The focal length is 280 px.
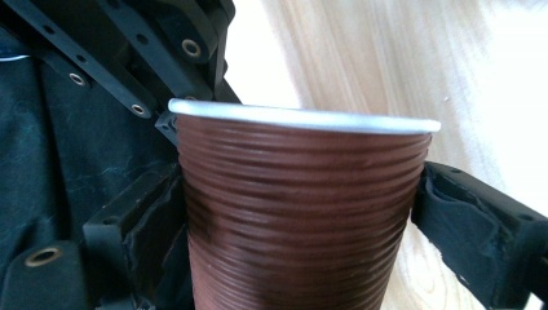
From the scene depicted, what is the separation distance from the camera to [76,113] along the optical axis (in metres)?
0.234

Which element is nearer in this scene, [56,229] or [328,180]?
[328,180]

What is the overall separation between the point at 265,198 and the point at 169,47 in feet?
0.159

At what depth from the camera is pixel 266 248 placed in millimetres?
67

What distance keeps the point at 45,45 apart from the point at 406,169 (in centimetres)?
11.4

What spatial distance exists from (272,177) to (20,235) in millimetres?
227

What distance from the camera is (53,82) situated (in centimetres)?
23.6

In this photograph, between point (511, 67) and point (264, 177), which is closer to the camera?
point (264, 177)

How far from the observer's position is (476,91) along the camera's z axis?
15.8 cm

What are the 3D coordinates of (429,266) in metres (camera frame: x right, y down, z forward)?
(0.099, 0.071, 0.176)

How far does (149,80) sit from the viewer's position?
0.353ft

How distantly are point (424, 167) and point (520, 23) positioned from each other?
126mm

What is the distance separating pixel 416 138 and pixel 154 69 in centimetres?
7.5

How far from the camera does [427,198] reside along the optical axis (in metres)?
0.082

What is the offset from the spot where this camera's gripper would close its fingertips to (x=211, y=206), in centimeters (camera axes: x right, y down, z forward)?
(-2.4, 0.6, -4.2)

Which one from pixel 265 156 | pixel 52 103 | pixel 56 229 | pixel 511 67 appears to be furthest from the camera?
pixel 52 103

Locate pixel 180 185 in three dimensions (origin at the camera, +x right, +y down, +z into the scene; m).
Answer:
(-0.027, 0.009, 0.083)

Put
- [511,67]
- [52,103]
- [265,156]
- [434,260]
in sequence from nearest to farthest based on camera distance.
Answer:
[265,156] → [511,67] → [434,260] → [52,103]

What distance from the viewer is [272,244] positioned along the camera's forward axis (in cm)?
6.6

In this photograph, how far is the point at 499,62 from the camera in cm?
15.3

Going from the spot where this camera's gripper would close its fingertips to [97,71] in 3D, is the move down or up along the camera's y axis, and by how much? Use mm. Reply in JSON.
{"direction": "up", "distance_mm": 34}

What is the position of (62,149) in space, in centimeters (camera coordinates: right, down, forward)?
(-16.7, -0.4, 22.1)

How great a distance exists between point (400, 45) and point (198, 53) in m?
0.143

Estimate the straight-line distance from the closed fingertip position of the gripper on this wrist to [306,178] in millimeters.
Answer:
51

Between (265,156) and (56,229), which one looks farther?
(56,229)

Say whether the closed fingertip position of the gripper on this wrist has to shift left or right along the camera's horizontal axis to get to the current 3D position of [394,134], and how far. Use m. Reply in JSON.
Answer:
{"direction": "right", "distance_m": 0.019}

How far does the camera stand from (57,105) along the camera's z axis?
231mm
